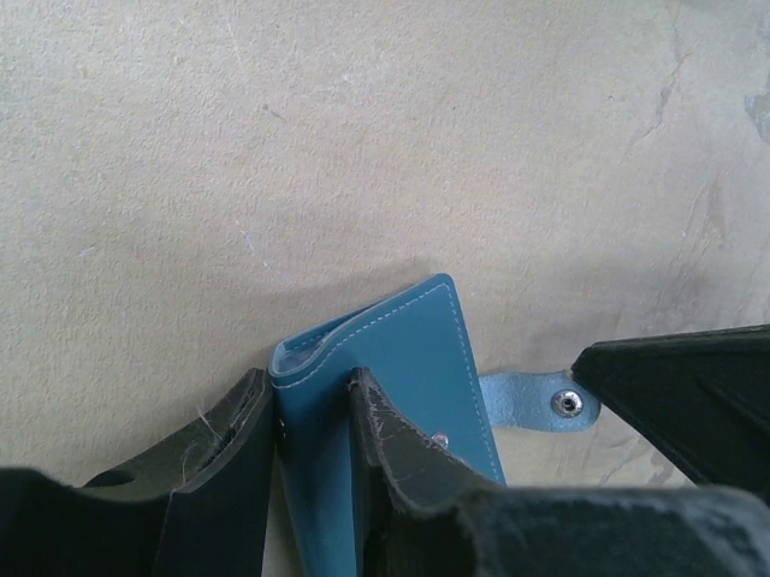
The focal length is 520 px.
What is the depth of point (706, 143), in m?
0.248
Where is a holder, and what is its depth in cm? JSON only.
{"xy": [398, 349], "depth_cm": 16.0}
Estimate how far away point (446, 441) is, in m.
0.173
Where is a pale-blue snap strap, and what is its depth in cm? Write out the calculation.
Location: (531, 399)
Opposite edges: (540, 373), (540, 430)
Apparent size = 430 - 373 = 57 px
Actual size ≈ 2.2 cm
Depth = focal length * actual size / apparent size = 520 * 2.2 / 57 = 20.1 cm
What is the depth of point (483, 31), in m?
0.182
